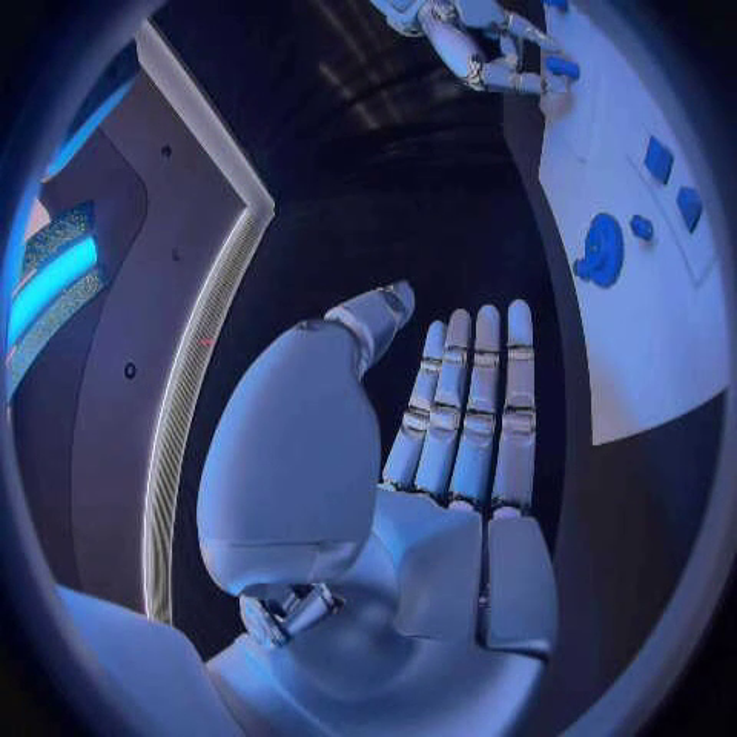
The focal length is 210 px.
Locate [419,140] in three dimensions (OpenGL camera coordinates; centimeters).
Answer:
(30.0, 110.4, -95.9)

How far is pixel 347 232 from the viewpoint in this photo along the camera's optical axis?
3.087 ft

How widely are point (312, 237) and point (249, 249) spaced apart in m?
0.586

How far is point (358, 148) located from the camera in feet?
3.469

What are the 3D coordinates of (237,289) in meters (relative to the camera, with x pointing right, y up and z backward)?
(-0.895, 0.421, -1.198)

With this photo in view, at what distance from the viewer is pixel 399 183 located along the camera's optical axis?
0.913 meters

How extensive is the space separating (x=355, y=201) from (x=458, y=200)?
0.537 meters

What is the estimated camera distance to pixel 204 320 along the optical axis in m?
1.072

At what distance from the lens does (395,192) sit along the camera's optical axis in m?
0.906

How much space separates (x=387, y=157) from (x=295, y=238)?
0.686 meters

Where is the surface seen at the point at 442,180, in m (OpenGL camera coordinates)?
(0.352, 0.728, -0.823)

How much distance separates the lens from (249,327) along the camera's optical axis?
1.026 metres

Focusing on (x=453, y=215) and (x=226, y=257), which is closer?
(x=453, y=215)

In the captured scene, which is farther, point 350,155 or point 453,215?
point 350,155

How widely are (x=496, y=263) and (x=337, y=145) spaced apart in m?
1.174

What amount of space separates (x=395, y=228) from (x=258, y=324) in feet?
2.567

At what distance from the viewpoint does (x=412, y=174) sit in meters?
0.906

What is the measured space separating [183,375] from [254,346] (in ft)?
1.891

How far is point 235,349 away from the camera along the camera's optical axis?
1.024 m

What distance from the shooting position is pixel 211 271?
110.5 centimetres

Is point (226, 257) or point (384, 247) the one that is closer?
point (384, 247)
